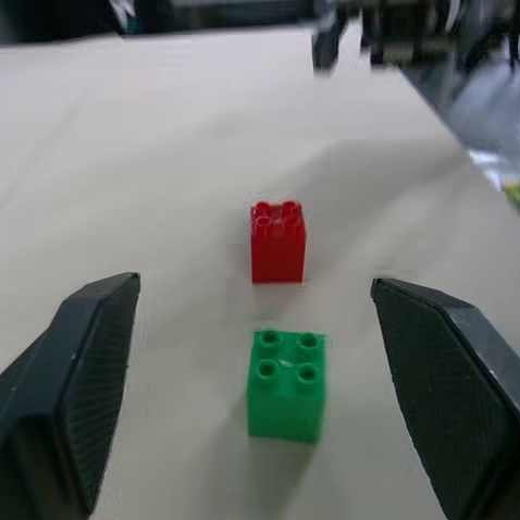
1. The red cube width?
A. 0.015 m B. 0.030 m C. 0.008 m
B.
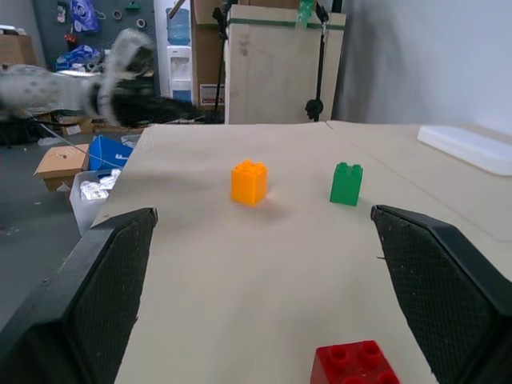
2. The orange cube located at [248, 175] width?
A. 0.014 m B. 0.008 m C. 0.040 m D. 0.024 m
C.
